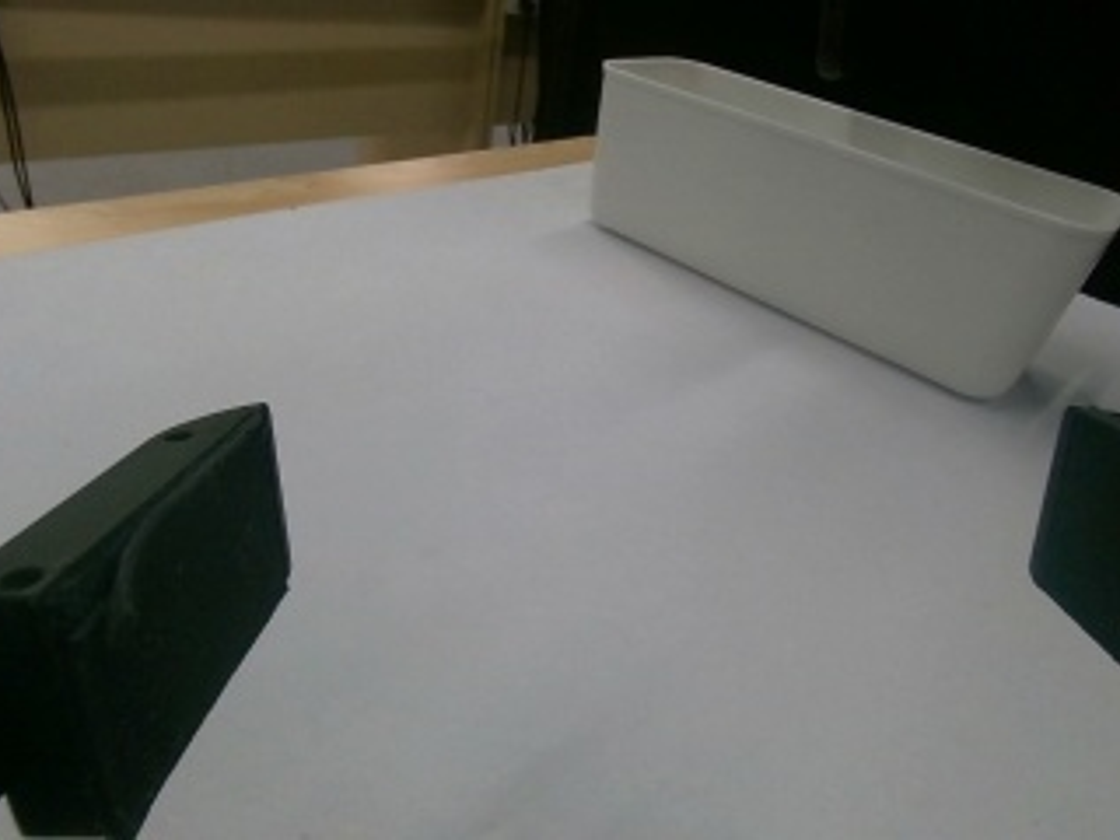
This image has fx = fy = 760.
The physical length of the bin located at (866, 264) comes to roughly 0.259 m.
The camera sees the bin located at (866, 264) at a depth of 0.374 m.
